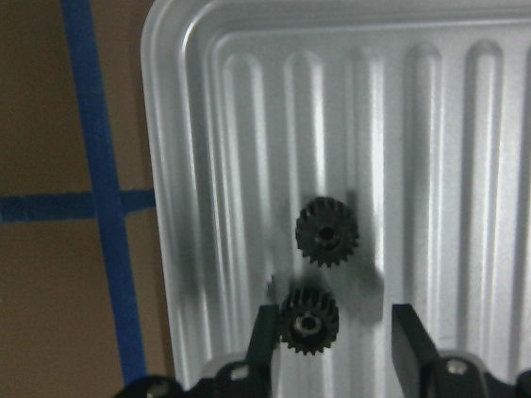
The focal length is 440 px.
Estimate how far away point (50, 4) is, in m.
0.148
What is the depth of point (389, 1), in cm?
14.3
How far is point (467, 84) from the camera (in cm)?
14.7
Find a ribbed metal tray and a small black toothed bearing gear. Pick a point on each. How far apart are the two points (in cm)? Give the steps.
Ribbed metal tray: pixel (420, 87), depth ≈ 14.8 cm
Small black toothed bearing gear: pixel (308, 319), depth ≈ 15.6 cm
Offset across the image ≈ 8.9 cm
Depth offset = 15.6 − 14.8 = 0.8 cm
Straight-line distance = √(offset across the image² + depth offset²) = √(8.9² + 0.8²) = 8.9 cm
